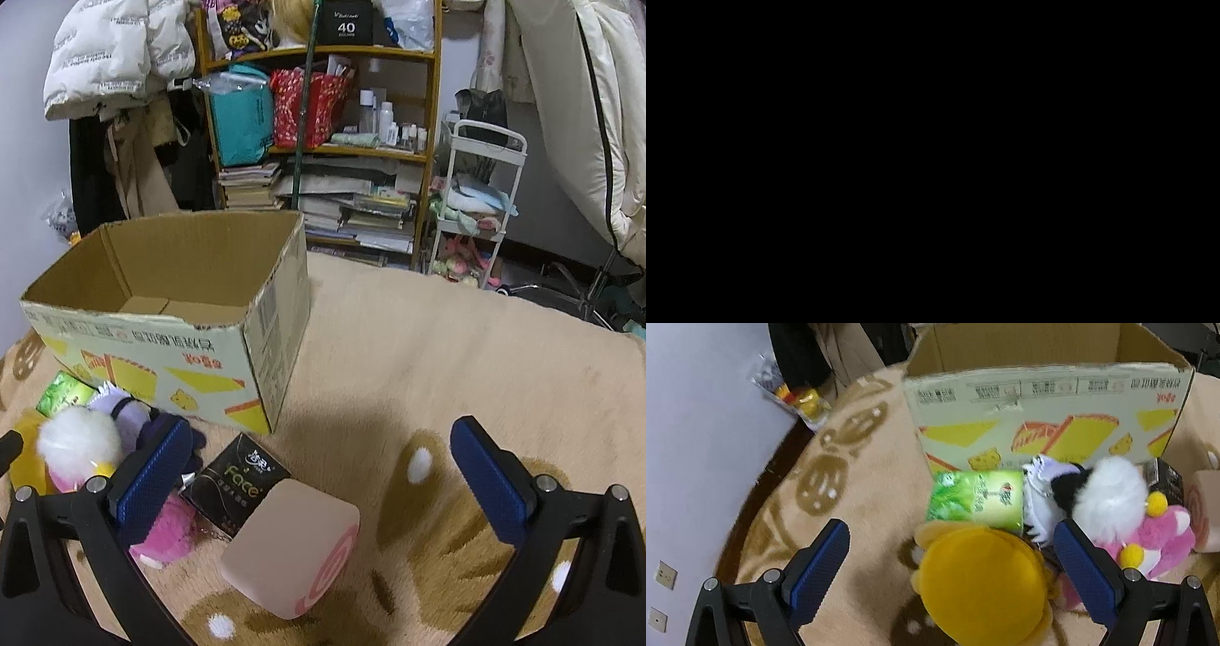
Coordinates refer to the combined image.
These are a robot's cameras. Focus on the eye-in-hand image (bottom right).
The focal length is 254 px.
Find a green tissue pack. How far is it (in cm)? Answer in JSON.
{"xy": [976, 498], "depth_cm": 19.1}
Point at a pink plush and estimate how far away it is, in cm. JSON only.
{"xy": [1157, 543], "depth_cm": 11.6}
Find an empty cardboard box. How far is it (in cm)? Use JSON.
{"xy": [1046, 404], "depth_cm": 17.3}
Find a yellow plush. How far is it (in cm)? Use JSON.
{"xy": [984, 592], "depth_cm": 13.0}
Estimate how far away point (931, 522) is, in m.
0.18
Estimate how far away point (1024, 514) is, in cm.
18.3
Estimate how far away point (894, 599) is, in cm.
17.7
